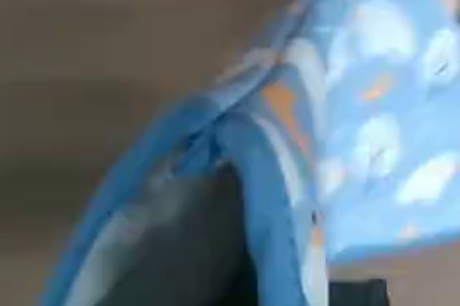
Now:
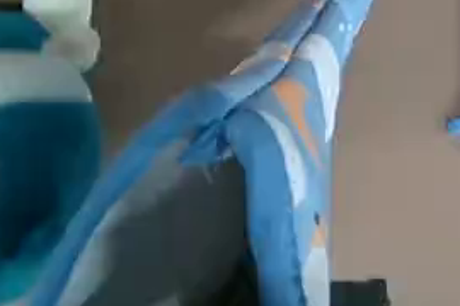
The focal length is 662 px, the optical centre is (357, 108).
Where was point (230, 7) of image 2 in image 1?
out of view
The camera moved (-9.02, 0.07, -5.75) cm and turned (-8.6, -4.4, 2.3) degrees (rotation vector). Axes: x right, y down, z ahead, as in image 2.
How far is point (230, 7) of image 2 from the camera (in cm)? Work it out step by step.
Same point in image 1: out of view, so can't triangulate
Depth ≈ 43.1 cm
